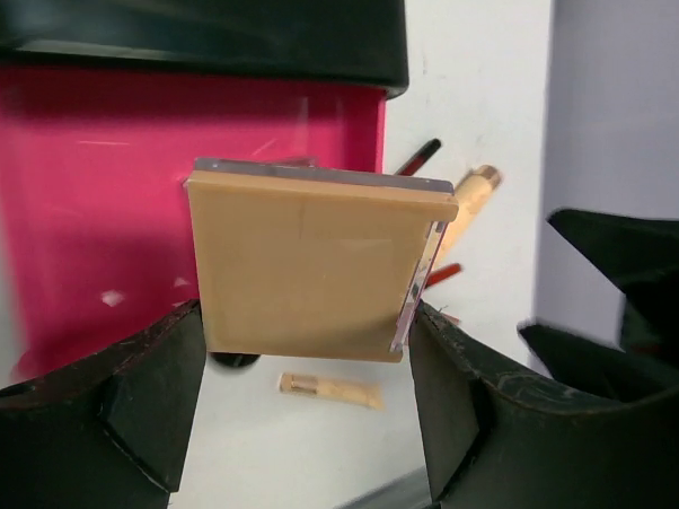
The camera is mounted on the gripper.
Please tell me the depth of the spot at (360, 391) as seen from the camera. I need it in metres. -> 0.454
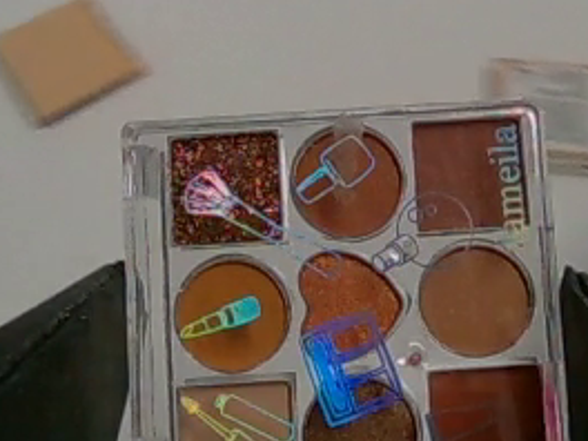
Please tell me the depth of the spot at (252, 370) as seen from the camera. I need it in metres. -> 0.132
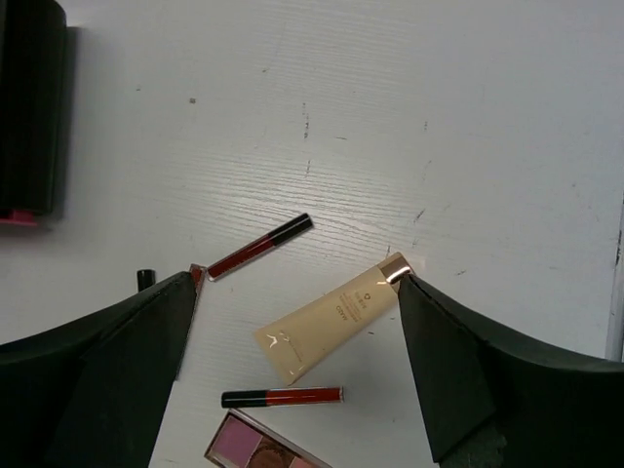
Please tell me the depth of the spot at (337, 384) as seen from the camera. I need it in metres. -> 0.328
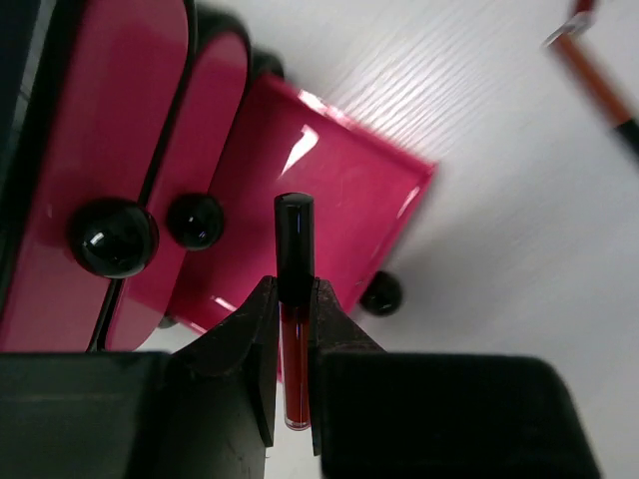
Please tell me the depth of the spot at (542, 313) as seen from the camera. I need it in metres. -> 0.262
